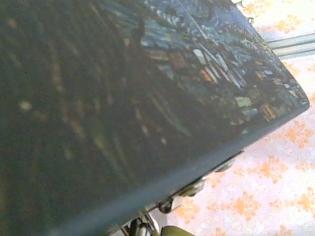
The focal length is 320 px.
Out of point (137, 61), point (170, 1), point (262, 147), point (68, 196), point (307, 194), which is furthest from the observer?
point (262, 147)

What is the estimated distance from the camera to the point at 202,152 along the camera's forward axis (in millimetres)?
73

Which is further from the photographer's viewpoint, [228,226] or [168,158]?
[228,226]

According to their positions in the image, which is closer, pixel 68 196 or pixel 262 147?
pixel 68 196

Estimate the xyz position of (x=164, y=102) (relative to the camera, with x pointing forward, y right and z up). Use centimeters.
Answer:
(7.3, 0.2, 0.3)

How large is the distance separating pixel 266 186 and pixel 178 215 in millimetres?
194

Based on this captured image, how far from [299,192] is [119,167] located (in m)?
0.680

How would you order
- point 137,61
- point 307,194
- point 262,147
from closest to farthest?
point 137,61 < point 307,194 < point 262,147

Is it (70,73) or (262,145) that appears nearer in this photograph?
(70,73)

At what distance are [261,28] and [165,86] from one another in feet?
2.286

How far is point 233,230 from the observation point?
0.657m

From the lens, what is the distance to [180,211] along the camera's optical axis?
696 mm

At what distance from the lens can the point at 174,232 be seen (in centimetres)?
8.6

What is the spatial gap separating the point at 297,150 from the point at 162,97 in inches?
26.86

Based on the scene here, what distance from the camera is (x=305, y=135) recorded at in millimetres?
694

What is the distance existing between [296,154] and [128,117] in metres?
0.690

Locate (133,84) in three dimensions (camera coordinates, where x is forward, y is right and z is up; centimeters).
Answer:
(7.0, -0.5, 0.7)

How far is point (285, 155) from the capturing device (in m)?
0.689

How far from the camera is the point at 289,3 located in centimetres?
64.5

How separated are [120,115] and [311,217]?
0.677 m

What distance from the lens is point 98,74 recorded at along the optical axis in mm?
65

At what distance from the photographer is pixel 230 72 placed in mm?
98

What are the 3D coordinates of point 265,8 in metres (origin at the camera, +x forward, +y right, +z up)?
(0.657, 0.209, 0.213)
